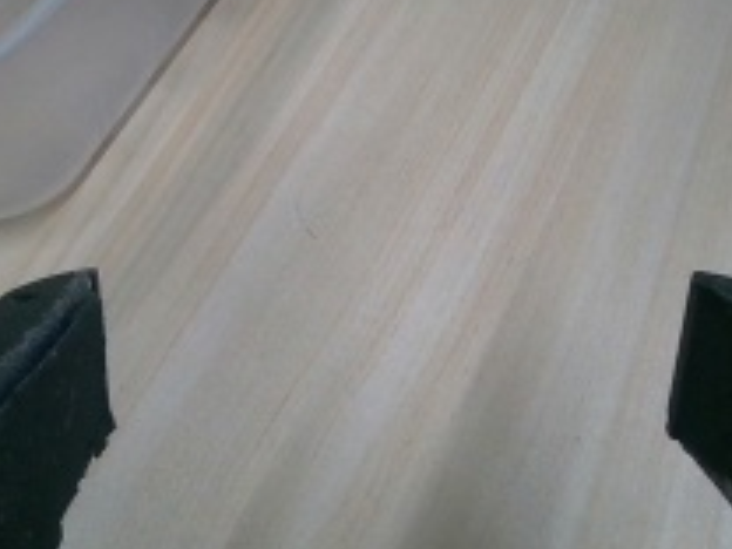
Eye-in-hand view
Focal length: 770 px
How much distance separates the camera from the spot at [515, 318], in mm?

157 mm

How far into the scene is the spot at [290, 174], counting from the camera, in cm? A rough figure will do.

17 cm

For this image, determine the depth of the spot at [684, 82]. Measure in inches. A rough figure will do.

7 in

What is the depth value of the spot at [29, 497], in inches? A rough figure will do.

3 in

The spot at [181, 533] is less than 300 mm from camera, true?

Yes

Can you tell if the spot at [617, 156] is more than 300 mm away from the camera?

No

